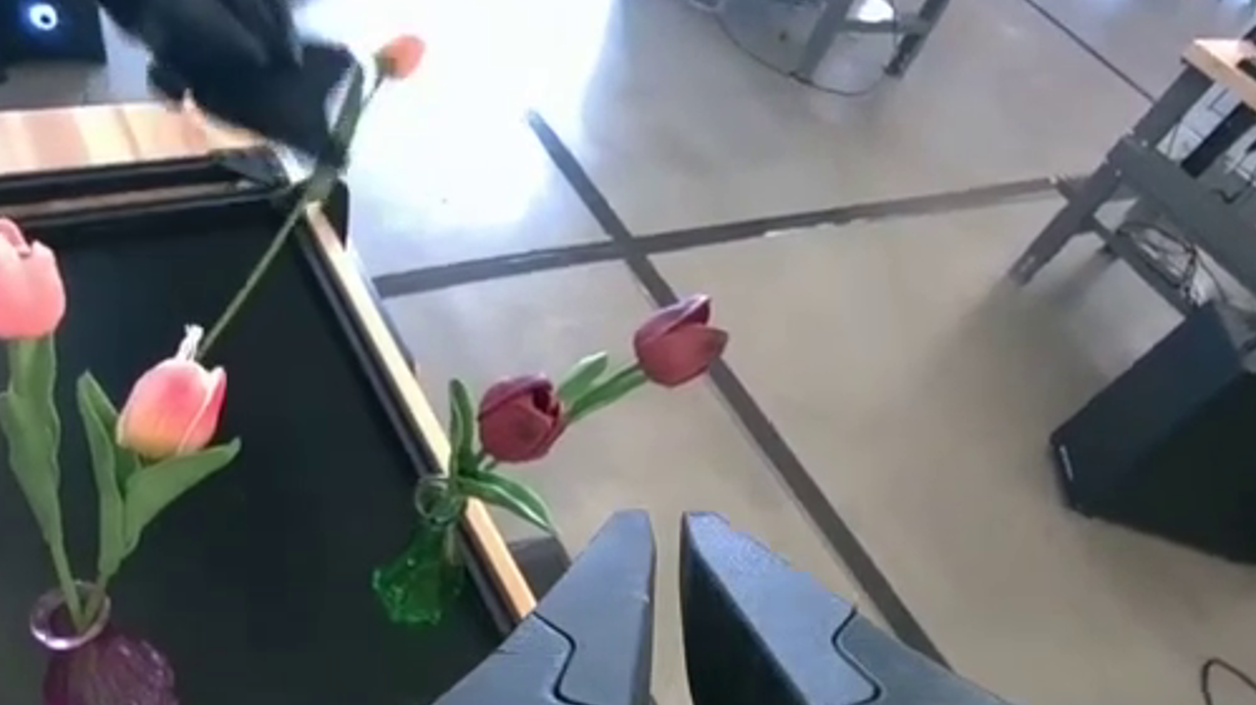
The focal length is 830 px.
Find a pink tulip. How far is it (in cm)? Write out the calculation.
Pixel: (13, 295)
Edges: (12, 222), (12, 338)
Apparent size = 338 - 222 = 116 px
Physical size ≈ 4.3 cm
Distance = focal length × physical size / apparent size = 830 × 4.3 / 116 = 30.8 cm
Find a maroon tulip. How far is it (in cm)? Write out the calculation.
Pixel: (678, 343)
Edges: (638, 364), (711, 325)
Apparent size = √((711 - 638)² + (364 - 325)²) = 83 px
Physical size ≈ 4.0 cm
Distance = focal length × physical size / apparent size = 830 × 4.0 / 83 = 40.0 cm
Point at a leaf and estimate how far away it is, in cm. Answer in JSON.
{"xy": [499, 492], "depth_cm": 40.0}
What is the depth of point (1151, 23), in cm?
472.0
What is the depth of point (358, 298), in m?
0.748
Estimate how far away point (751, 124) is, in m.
2.862
